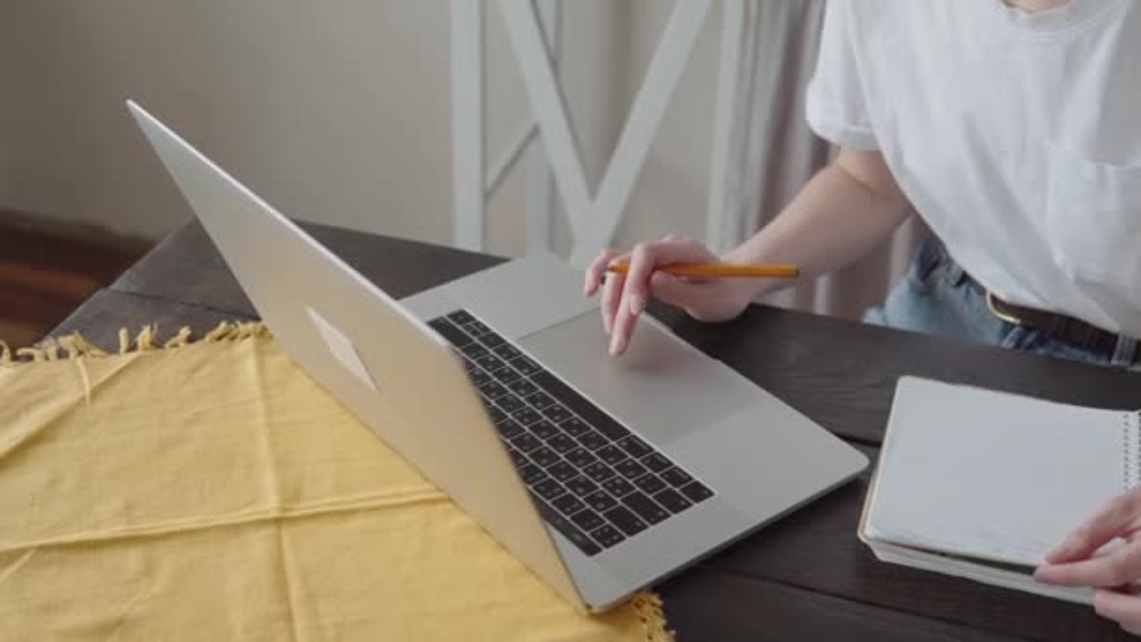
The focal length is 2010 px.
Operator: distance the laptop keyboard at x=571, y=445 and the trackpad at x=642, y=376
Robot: Around 10.2 centimetres.
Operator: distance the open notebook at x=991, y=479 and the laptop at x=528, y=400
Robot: Around 31.0 centimetres.
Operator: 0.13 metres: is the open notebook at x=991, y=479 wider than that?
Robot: yes
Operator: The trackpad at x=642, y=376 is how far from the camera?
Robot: Close to 138.4 centimetres.
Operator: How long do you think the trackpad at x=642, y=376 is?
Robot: 15.8 centimetres or so.
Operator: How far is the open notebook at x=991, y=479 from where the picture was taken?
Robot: Maybe 127.1 centimetres.
